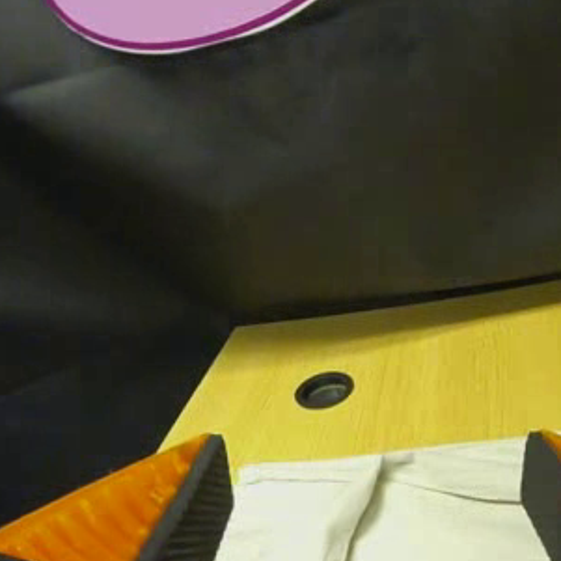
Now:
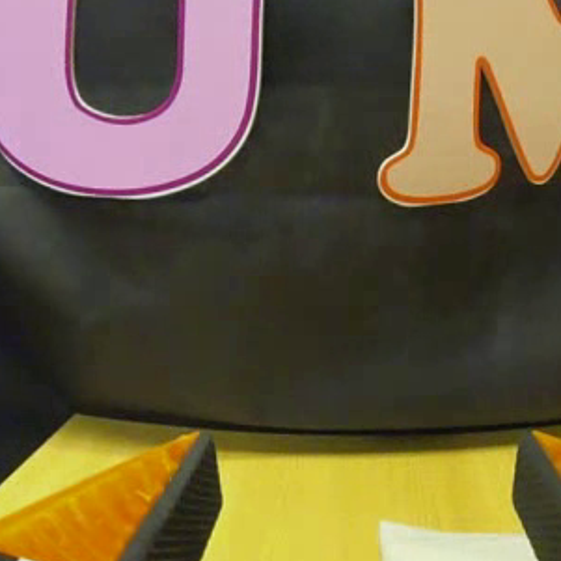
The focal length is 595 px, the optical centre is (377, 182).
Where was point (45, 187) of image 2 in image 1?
[143, 55]
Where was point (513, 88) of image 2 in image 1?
out of view
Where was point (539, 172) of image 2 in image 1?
out of view
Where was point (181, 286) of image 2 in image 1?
[335, 132]
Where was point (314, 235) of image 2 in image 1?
[481, 37]
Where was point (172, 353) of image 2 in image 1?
[340, 220]
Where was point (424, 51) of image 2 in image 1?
out of view
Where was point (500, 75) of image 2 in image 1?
out of view
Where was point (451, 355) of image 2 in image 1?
out of view
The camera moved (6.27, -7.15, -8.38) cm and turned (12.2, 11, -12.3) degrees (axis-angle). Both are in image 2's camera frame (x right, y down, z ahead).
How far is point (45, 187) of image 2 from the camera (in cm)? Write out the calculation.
Same point in image 1: (143, 55)
Lens distortion: too large to triangulate
Depth ≈ 48.2 cm
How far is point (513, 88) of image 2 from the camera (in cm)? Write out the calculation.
Same point in image 1: out of view, so can't triangulate
Depth ≈ 51.8 cm
